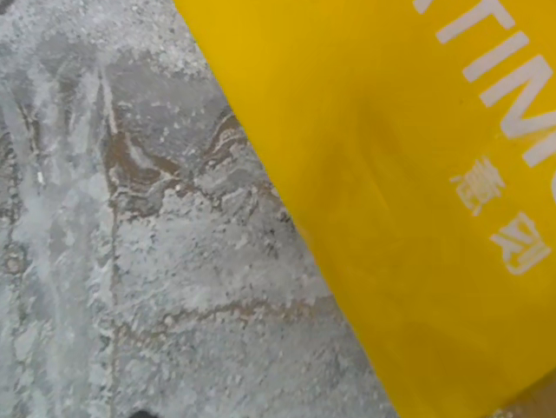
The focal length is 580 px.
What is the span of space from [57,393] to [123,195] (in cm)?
5.8

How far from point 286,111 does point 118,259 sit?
79 millimetres

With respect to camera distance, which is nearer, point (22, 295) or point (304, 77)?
point (304, 77)

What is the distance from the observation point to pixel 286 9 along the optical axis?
0.136 metres

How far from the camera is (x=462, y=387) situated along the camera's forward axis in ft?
0.383

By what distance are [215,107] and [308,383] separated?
7.7cm

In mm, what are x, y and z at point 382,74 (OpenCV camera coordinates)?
(23, -28, 123)

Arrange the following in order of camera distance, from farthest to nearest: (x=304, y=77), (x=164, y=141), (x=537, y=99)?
(x=164, y=141)
(x=304, y=77)
(x=537, y=99)

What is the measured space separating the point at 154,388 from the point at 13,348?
2.15 inches

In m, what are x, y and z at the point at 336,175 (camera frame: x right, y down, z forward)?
(0.013, -0.008, 0.131)

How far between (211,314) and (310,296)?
0.031 meters

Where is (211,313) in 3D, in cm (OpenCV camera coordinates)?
(-1.7, 2.6, 17.4)

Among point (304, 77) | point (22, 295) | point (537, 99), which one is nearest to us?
point (537, 99)

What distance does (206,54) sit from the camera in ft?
0.512

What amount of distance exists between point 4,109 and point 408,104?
6.13 inches

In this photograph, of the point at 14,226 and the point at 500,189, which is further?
the point at 14,226

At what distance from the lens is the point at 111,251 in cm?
19.1

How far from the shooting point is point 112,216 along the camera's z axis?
0.192m

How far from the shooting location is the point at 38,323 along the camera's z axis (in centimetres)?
20.2

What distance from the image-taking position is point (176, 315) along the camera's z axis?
0.179 m

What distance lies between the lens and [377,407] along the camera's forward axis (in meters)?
0.150

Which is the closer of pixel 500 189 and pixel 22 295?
pixel 500 189

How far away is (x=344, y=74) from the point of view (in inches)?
5.05
